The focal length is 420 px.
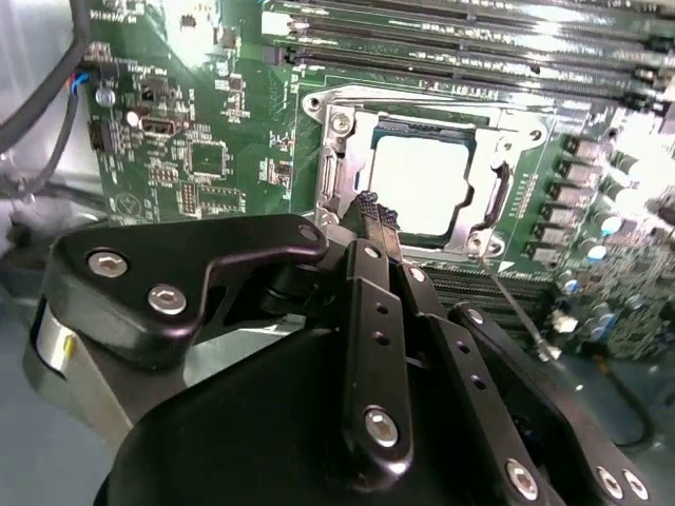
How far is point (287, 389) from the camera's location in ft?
0.230

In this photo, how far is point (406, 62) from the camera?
0.161 metres

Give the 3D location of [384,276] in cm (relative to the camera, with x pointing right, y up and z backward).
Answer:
(1.3, -0.7, -11.0)

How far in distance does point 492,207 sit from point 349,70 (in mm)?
85

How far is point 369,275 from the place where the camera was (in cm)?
10.6

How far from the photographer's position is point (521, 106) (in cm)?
16.9

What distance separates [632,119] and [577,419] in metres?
0.139

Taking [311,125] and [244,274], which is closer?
[244,274]

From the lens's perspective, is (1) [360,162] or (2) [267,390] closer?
(2) [267,390]

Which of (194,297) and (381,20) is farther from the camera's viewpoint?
(381,20)

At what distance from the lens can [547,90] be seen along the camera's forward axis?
16.5 centimetres

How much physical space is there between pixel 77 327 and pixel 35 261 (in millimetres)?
203

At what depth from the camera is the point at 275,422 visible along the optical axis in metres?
0.064

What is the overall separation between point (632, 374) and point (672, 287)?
0.179 feet

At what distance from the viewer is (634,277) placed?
21.0 cm

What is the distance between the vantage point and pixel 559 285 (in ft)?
0.685

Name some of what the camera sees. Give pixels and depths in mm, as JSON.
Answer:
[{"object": "cpu", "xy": [427, 179], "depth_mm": 179}, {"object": "socket", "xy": [335, 170], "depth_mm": 182}]

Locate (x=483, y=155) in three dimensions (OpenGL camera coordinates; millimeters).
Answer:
(61, 39, -171)
